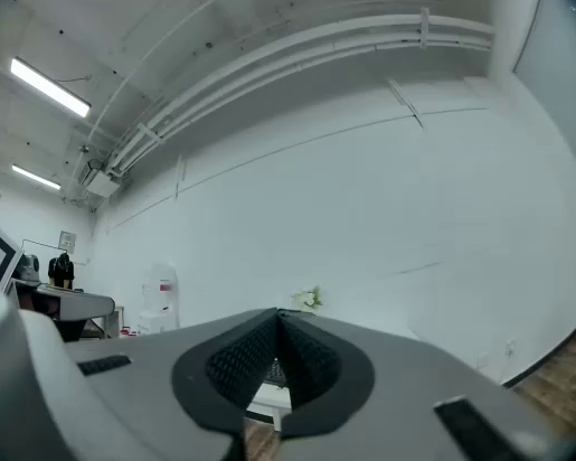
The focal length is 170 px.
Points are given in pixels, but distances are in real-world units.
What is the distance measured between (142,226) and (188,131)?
161.3 cm

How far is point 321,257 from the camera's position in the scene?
107.1 cm

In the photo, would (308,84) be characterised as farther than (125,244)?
No

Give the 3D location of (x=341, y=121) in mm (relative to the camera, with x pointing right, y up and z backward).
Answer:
(477, 938, -1278)

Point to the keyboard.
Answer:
(272, 370)

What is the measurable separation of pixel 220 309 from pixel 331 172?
4.433 feet

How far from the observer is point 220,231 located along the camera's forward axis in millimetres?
1399

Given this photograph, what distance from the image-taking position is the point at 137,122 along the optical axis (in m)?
1.89

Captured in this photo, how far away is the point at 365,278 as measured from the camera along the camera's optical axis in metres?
0.96

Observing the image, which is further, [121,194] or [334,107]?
[121,194]

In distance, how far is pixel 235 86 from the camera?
126.8 cm

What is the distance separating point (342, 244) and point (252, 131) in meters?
1.46

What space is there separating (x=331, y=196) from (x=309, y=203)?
0.16 meters

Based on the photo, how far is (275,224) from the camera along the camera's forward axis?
123.7cm

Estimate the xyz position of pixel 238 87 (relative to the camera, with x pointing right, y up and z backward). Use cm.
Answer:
(-46.9, 141.0, -131.4)

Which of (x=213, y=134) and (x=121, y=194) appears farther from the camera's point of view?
(x=121, y=194)

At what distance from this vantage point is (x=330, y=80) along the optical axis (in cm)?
145.9

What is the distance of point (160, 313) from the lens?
1.24 meters
